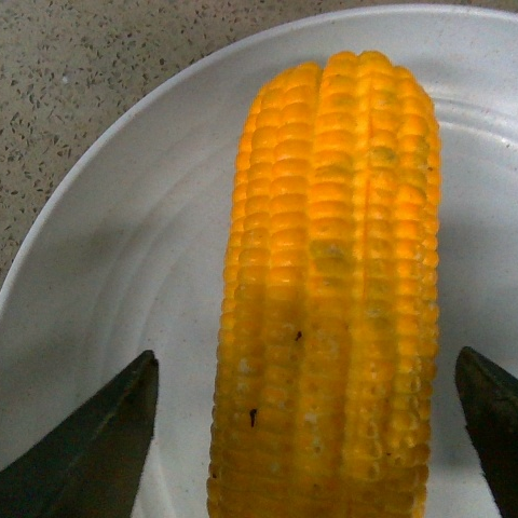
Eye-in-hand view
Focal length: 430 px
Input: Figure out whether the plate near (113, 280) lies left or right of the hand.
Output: Left
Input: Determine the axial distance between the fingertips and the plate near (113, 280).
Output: 2.9 centimeters
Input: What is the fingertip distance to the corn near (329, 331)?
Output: 1.9 centimeters
